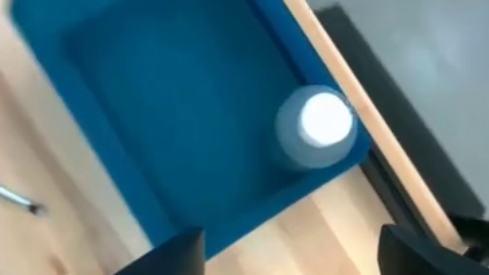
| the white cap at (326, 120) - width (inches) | 1 |
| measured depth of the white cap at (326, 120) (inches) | 9 |
